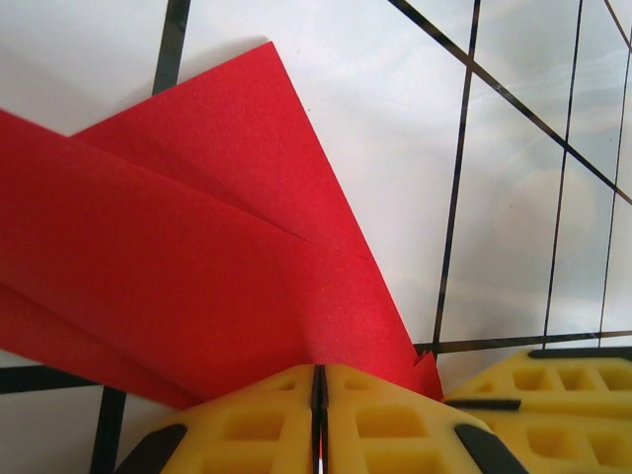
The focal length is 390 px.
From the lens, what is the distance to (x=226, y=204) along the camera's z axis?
0.078m

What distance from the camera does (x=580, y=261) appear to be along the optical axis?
0.225 meters

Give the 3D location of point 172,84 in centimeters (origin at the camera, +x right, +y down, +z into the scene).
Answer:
(-2.6, -2.8, 7.1)

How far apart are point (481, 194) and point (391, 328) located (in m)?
0.068

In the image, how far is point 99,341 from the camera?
0.213 ft

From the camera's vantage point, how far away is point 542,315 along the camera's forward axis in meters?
0.192

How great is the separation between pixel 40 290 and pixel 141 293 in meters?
0.015

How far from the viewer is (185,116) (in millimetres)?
72

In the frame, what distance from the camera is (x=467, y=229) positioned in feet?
0.463

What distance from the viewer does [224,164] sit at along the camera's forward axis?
7.7 centimetres

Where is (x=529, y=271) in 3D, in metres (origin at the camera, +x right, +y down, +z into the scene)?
(0.099, 0.015, 0.179)

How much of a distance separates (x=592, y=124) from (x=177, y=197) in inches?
9.86

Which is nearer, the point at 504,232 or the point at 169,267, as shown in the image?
the point at 169,267

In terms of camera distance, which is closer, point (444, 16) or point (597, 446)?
point (597, 446)

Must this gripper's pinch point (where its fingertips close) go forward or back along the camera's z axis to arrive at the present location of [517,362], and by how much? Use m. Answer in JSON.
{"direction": "forward", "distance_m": 0.033}

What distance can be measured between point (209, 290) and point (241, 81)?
0.139ft

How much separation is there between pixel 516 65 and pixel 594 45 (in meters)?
0.106

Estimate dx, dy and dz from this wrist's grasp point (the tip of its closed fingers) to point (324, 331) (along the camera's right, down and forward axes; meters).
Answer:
(0.001, -0.012, 0.002)

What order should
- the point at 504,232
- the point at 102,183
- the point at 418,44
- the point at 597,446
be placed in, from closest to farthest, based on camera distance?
the point at 102,183, the point at 597,446, the point at 418,44, the point at 504,232

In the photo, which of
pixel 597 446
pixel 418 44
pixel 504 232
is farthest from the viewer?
pixel 504 232

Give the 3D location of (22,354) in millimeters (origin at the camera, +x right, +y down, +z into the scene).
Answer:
(-44, 17, 59)

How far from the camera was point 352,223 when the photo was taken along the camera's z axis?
10.0 cm

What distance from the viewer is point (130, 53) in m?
0.066

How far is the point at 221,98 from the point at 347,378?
0.062m

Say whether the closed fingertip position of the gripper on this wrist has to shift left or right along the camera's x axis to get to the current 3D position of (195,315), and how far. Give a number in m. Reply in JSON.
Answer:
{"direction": "left", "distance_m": 0.024}

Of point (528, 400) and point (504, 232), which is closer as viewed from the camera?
point (528, 400)

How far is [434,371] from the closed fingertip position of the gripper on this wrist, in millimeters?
54
